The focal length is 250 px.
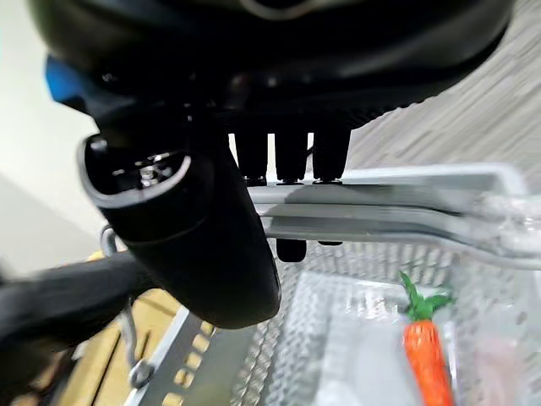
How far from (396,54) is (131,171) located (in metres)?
0.063

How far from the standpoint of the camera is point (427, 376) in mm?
284

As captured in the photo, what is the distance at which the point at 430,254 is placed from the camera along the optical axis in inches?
12.38

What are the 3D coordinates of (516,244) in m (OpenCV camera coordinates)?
(0.063, 0.008, 0.065)

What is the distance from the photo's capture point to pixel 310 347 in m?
0.359

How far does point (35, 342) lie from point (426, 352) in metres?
0.354

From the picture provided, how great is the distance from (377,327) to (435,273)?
0.106 m

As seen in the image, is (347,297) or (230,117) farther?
(347,297)

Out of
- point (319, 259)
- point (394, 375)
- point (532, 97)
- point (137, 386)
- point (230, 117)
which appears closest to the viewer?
point (230, 117)

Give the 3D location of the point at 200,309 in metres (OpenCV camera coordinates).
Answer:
(-0.021, 0.029, 0.077)

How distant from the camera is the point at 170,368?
0.848 ft

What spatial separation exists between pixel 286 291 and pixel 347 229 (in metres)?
0.331

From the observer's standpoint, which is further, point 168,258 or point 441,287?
point 441,287

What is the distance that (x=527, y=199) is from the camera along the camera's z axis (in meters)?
0.070

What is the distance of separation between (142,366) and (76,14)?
27.2 cm

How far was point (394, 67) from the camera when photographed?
0.051 meters

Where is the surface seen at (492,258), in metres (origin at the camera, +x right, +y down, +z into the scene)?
(0.060, 0.013, 0.068)

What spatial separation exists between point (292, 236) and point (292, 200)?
0.014m

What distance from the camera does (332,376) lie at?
0.332 m

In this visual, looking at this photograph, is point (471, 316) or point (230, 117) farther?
point (471, 316)

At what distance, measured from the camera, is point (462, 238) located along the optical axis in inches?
2.78

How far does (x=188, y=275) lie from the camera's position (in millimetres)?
67

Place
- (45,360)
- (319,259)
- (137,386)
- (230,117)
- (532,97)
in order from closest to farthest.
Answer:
1. (230,117)
2. (45,360)
3. (137,386)
4. (319,259)
5. (532,97)
